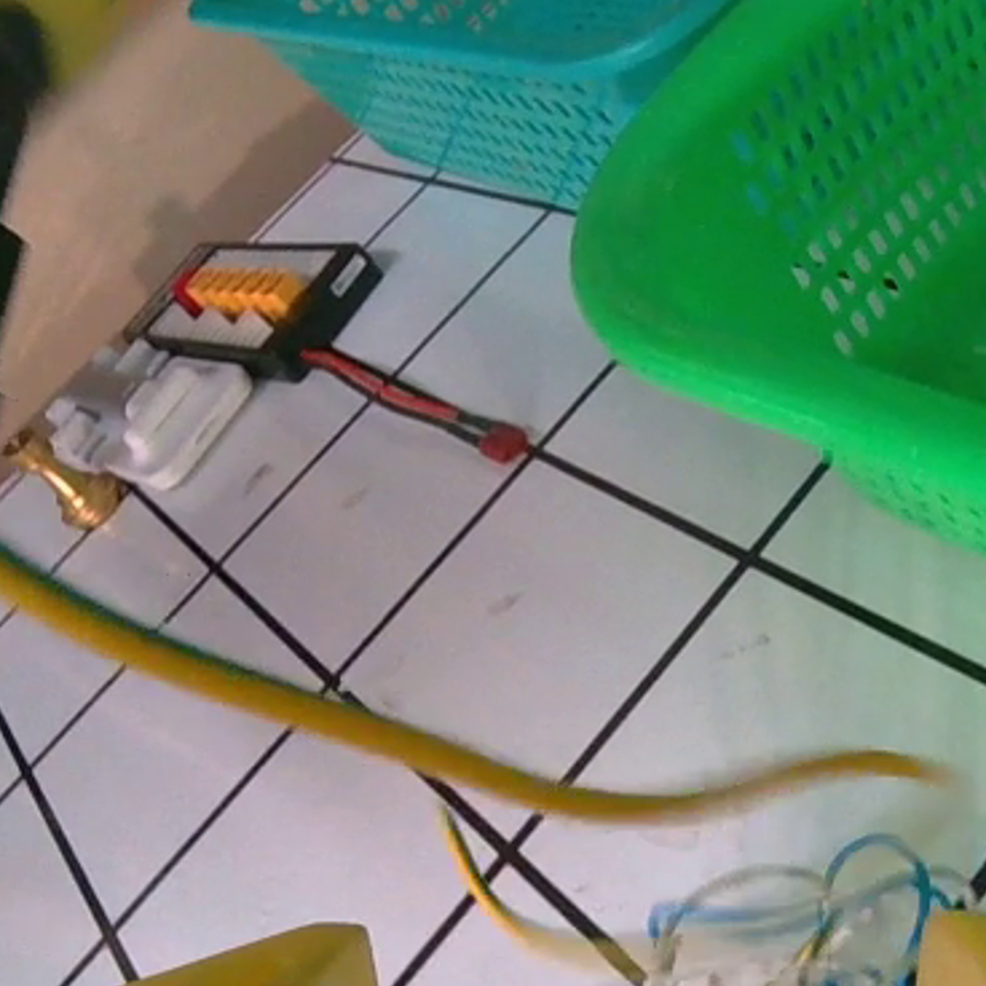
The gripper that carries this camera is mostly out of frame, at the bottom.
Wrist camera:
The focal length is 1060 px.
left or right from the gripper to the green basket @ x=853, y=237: Right.
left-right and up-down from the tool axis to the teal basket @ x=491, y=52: Left by 0.038 m, up by 0.074 m.
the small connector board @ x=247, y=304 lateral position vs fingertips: Left by 0.171 m.
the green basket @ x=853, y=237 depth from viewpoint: 0.278 m.
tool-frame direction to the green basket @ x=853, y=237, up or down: Up.
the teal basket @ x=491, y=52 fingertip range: 0.269 m.
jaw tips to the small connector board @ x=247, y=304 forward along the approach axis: 0.414 m.
